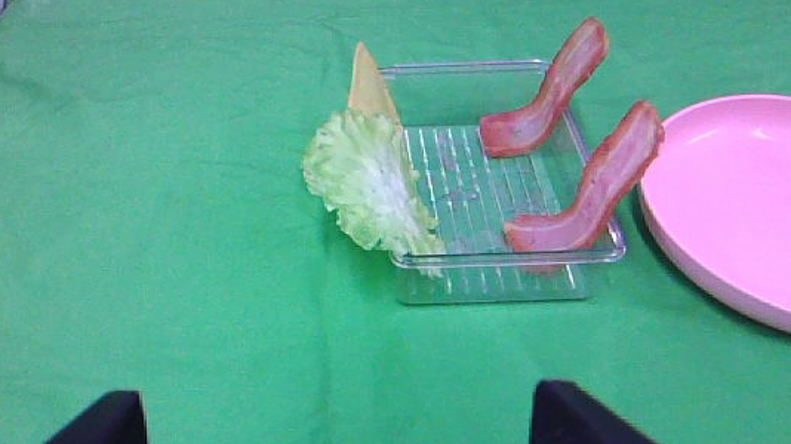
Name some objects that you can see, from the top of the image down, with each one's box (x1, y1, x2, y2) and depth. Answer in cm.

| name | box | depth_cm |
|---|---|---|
| bacon strip | [480, 18, 609, 157] | 54.1 |
| bacon strip | [504, 101, 665, 252] | 42.6 |
| green lettuce leaf | [302, 110, 446, 256] | 44.3 |

